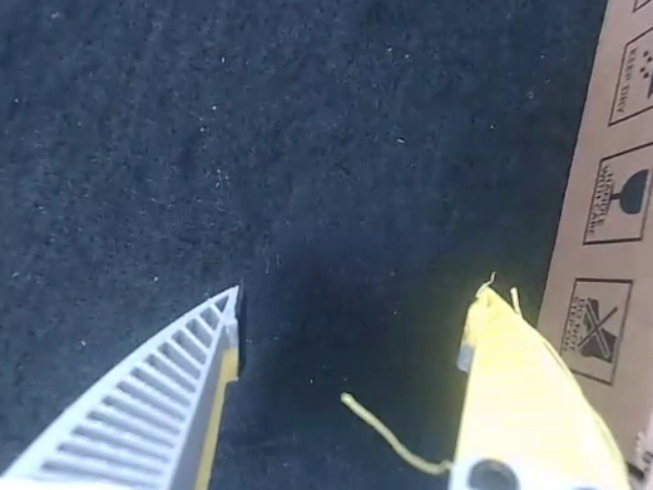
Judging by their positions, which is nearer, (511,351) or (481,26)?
(511,351)

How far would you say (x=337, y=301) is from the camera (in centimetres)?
15.5

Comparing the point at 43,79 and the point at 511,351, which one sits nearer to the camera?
the point at 511,351

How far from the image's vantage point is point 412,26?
6.35 inches

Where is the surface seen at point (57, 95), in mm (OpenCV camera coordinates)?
(-71, -39, 147)

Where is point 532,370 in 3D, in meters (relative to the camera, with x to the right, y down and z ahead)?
(0.036, 0.022, 0.103)

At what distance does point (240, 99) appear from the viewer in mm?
154

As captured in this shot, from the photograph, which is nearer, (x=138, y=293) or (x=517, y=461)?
(x=517, y=461)

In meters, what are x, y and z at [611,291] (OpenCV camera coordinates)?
(0.065, 0.010, 0.133)

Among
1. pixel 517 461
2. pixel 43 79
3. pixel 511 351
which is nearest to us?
pixel 517 461

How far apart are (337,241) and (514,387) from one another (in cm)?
6.9

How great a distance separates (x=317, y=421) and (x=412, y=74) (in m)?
0.10

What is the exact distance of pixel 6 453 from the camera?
14.3cm

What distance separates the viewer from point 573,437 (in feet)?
0.29

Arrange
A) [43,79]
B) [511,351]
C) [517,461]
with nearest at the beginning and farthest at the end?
[517,461] → [511,351] → [43,79]

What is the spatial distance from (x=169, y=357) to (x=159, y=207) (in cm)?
5.7

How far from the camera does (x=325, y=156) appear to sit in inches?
6.15

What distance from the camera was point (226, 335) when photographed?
0.376 feet

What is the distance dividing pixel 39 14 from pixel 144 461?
4.85 inches

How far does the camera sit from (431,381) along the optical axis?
158 mm

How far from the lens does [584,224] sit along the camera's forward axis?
15.1cm

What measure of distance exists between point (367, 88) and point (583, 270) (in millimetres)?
74

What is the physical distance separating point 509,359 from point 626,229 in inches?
2.00
